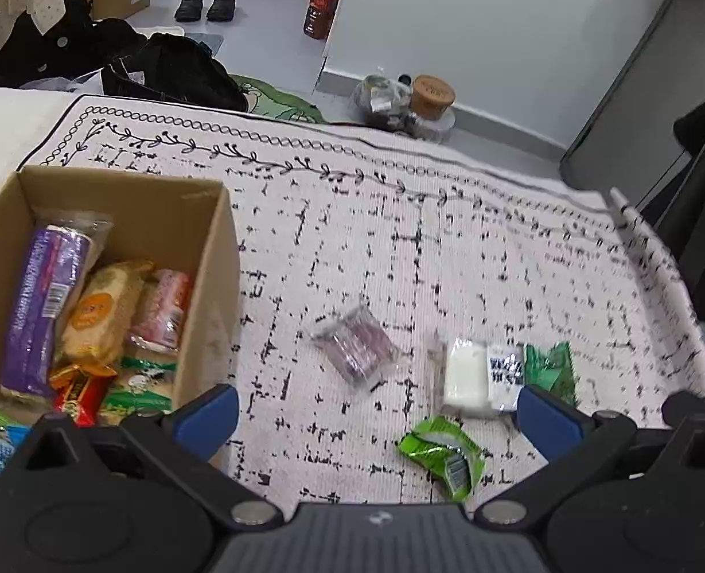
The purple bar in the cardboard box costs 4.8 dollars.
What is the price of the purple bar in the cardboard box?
The purple bar costs 4.8 dollars.
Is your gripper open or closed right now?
Your gripper is open.
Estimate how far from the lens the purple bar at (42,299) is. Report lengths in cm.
20.1 cm
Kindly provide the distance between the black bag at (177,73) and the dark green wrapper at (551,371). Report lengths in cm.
99.4 cm
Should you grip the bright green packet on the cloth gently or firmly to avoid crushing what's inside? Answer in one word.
Gently
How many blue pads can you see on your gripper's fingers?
Two blue pads
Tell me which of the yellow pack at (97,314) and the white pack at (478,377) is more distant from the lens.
the white pack
